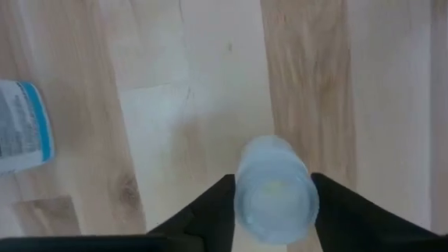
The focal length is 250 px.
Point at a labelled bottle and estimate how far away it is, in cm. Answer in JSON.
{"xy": [19, 124], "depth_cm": 13.0}
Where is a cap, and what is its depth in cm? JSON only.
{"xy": [239, 204], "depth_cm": 9.1}
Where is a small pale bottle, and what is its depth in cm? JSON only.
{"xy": [276, 190], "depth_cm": 9.0}
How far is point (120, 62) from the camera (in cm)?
14.2
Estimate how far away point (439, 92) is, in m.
0.143
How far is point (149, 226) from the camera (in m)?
0.161
